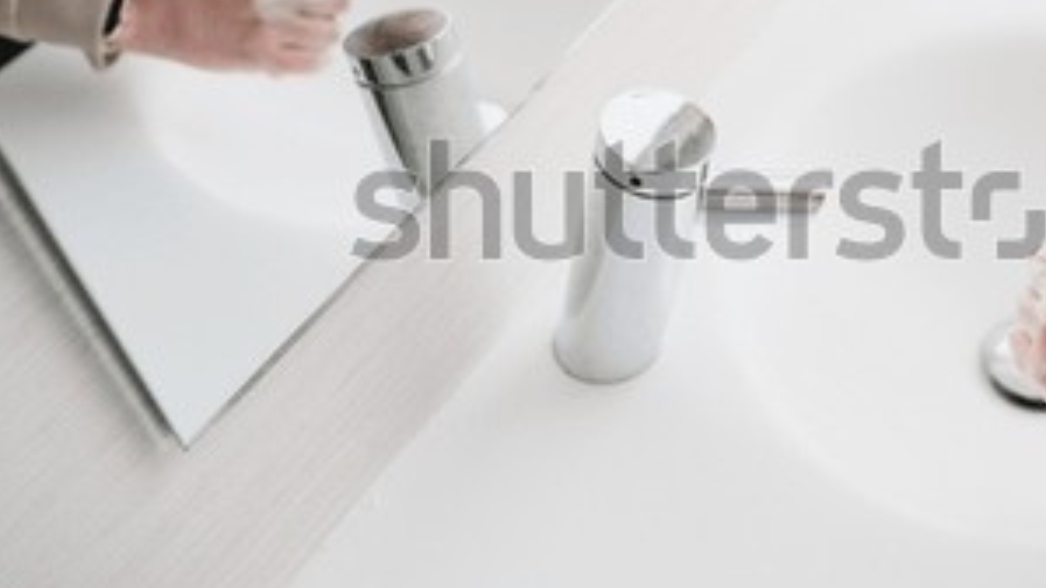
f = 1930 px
Operator: Estimate the chrome faucet located at (634,236)'s real width, not how big it looks in the image.
Robot: 53 mm
Operator: What depth would a depth sensor at the camera report for the white sink basin located at (939,309)?
Robot: 1176 mm
Operator: Quick check: how far is the white sink basin located at (939,309) from the chrome faucet located at (634,236)?
Robot: 312 mm
Operator: How far is the chrome faucet located at (634,236) from me, looking through this camera?
Robot: 914 mm
